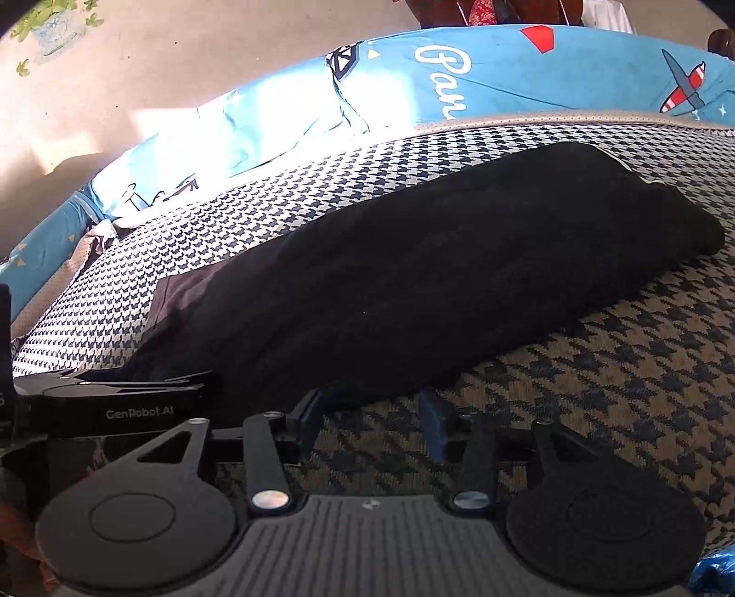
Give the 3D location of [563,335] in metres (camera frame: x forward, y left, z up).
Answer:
(0.165, -0.105, -0.009)

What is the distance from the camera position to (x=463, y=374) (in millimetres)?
170

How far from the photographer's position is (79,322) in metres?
0.384

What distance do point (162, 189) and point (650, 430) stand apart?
2.640 ft

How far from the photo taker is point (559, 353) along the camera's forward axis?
0.521 feet

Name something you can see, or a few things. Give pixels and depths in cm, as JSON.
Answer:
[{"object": "blue sheet", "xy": [573, 77], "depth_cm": 37.0}, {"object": "black garment", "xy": [413, 275], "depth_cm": 22.6}]

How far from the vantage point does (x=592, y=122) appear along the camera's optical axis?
367 millimetres

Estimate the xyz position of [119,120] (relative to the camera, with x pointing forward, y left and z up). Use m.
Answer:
(0.691, 0.758, 0.603)

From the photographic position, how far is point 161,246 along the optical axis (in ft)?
1.506

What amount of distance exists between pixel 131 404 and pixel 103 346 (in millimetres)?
270

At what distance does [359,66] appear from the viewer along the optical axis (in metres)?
0.434

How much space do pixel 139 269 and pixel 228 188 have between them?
8.25 inches

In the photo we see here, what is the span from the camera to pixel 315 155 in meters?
0.500

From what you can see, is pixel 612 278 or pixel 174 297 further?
pixel 174 297

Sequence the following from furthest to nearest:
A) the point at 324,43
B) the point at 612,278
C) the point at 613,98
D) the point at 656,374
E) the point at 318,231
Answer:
the point at 324,43
the point at 613,98
the point at 318,231
the point at 612,278
the point at 656,374

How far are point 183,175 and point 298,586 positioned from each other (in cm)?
71.4

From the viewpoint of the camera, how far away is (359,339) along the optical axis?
0.201 metres
